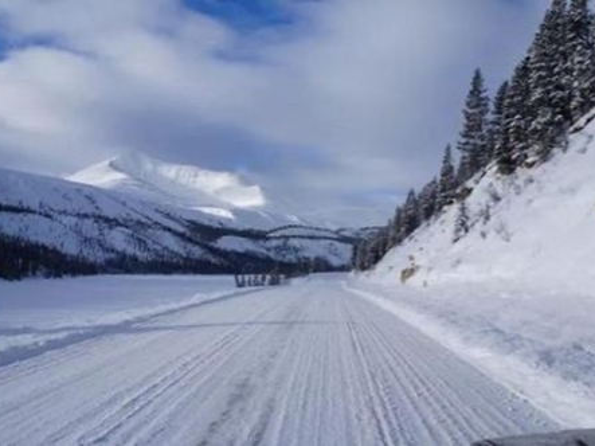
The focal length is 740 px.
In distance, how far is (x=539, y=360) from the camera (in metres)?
11.8

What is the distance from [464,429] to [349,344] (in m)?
8.39

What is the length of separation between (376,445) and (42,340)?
1167 cm

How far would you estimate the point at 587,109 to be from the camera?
4642 centimetres

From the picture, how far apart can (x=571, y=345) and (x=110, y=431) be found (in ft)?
28.3

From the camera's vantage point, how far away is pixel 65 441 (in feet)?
22.3

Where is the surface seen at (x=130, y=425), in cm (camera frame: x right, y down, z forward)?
(-167, 203, 745)

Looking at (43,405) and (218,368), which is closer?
(43,405)

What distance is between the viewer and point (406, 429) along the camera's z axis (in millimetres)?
7362

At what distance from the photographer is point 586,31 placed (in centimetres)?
5143

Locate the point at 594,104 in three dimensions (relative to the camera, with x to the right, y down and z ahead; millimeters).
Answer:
(18636, -7461, 46443)

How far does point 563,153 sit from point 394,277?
26.6 metres

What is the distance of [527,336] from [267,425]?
8.94 meters

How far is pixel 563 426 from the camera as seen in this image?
7295 millimetres

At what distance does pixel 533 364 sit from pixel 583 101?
3904cm

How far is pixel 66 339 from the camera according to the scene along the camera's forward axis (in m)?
17.1

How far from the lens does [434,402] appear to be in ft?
28.8

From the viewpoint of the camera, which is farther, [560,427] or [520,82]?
[520,82]

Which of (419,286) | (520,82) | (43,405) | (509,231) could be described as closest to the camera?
(43,405)

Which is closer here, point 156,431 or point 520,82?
point 156,431

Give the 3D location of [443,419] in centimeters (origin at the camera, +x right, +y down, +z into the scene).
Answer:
(153, 206, 775)

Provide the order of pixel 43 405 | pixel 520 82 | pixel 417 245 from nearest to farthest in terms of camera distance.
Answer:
pixel 43 405
pixel 520 82
pixel 417 245

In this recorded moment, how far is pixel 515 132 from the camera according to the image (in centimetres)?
4867
